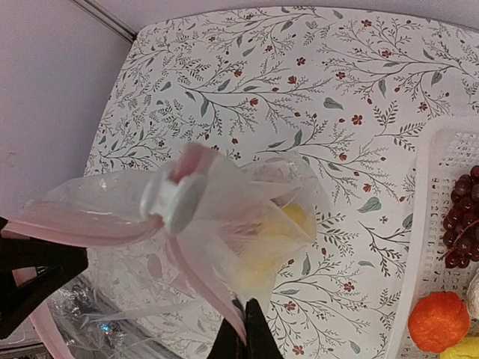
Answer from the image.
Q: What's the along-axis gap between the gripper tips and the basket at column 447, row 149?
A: The basket at column 447, row 149 is 15.6 cm ahead.
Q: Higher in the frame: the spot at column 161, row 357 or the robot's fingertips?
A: In the frame, the robot's fingertips appear higher than the spot at column 161, row 357.
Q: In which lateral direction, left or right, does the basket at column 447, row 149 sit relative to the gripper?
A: Easy: right.
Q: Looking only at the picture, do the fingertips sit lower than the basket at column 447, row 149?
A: Yes.
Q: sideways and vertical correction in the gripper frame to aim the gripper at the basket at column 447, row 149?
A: It's 24.0 cm to the right and 2.0 cm up.
